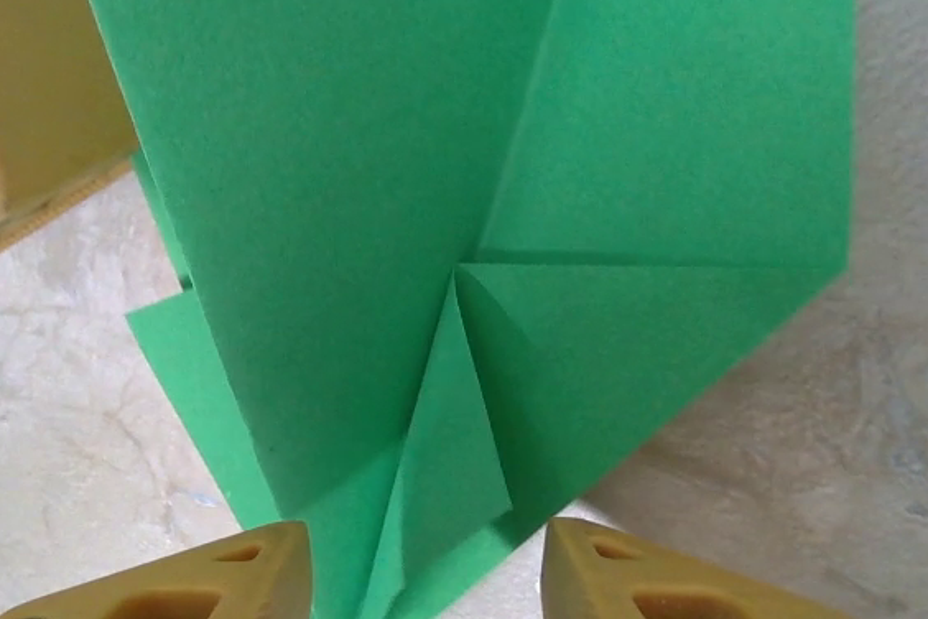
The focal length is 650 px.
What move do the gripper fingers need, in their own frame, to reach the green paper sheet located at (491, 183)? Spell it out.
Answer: right: one centimetre; up: five centimetres; forward: three centimetres
